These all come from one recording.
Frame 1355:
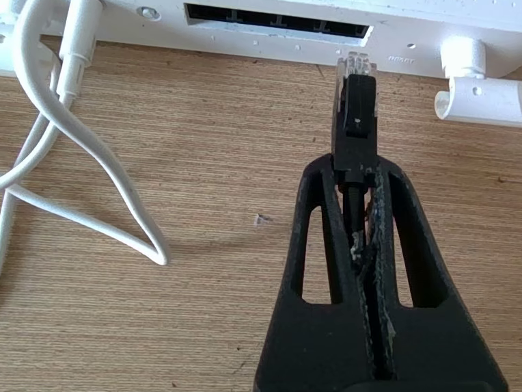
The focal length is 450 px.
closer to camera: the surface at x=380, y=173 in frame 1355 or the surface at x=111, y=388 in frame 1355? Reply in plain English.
Of the surface at x=380, y=173 in frame 1355 and the surface at x=111, y=388 in frame 1355, the lower depth value goes to the surface at x=380, y=173 in frame 1355.
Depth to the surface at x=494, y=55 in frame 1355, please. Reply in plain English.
The distance from the camera to the surface at x=494, y=55 in frame 1355 is 0.139 m.
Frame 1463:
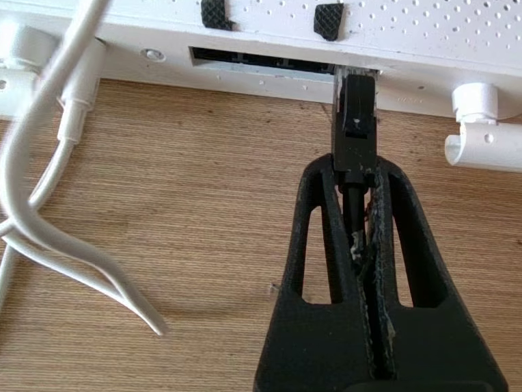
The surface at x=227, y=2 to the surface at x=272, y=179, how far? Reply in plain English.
Measured point to point, the surface at x=227, y=2 and the surface at x=272, y=179 are 0.056 m apart.
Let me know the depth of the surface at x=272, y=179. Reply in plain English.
Relative to the camera, the surface at x=272, y=179 sits at a depth of 0.148 m.
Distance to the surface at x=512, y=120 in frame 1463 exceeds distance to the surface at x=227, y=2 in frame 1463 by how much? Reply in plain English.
From the camera, the surface at x=512, y=120 in frame 1463 is more distant than the surface at x=227, y=2 in frame 1463 by 0.034 m.
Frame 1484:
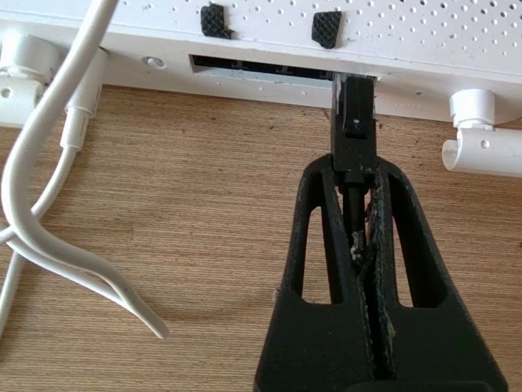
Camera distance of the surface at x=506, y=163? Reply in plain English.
Seen from the camera, the surface at x=506, y=163 lies at a depth of 0.133 m.
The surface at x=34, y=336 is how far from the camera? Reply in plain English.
Along the camera's viewing axis, the surface at x=34, y=336 is 0.139 m out.
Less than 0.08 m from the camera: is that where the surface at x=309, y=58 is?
Nope
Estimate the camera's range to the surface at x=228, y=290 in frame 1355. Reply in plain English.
The surface at x=228, y=290 in frame 1355 is at a depth of 0.140 m.
